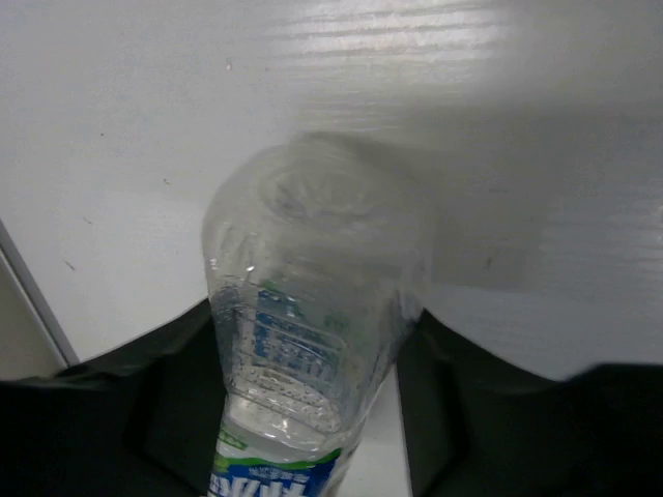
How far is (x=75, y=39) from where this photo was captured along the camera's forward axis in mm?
163

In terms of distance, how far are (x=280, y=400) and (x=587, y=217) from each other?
4.30 inches

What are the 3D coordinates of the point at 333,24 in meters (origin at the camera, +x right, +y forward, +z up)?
(0.000, 0.123, 0.070)

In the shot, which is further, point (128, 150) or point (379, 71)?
point (128, 150)

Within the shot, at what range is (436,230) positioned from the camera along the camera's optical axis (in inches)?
5.64

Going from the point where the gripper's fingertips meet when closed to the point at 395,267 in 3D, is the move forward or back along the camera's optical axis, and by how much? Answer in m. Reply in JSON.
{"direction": "back", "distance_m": 0.022}

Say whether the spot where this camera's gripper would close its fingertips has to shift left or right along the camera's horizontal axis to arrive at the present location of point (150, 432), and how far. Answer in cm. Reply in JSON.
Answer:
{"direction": "left", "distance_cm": 2.7}

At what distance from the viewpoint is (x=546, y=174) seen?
12.1 cm

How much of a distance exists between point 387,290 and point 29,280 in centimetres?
27.6

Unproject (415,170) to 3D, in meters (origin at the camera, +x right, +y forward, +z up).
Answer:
(0.028, 0.136, 0.027)

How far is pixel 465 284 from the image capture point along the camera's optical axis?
0.150 metres

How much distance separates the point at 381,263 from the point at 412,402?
0.135 feet

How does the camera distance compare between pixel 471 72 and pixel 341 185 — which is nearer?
pixel 471 72

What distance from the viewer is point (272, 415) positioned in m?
0.128

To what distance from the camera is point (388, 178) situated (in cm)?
14.0

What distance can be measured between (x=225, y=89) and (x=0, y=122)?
0.143m

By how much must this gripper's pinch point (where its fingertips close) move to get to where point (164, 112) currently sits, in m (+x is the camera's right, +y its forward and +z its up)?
(-0.062, 0.015, 0.073)

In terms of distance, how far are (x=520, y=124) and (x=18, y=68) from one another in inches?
8.38

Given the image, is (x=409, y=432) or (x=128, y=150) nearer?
(x=409, y=432)

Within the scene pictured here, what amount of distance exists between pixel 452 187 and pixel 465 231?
0.016 m

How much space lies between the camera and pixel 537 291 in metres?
0.141

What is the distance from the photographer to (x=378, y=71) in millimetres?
125

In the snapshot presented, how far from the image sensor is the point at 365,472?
0.238 m

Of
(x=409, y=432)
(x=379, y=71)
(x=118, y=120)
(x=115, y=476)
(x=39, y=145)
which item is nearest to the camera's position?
(x=115, y=476)

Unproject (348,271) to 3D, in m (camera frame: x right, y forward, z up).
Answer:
(0.005, 0.116, -0.006)

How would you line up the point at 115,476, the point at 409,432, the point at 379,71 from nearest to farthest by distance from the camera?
1. the point at 115,476
2. the point at 409,432
3. the point at 379,71

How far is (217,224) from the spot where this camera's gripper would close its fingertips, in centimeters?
6.1
